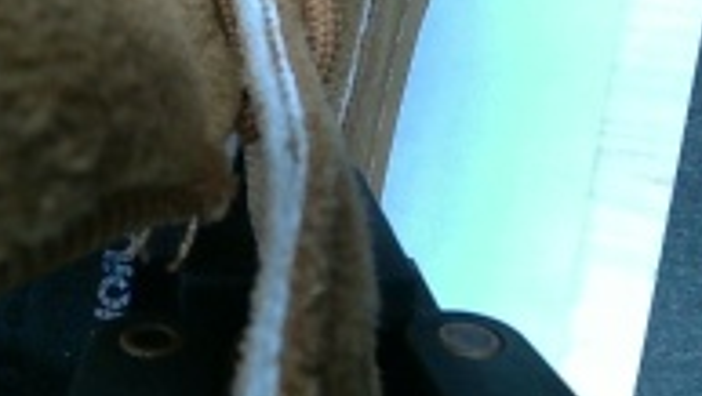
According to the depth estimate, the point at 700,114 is 93.9 centimeters from the camera.
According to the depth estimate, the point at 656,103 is 30.4 centimeters from the camera.
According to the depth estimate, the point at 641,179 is 30.7 centimeters from the camera.
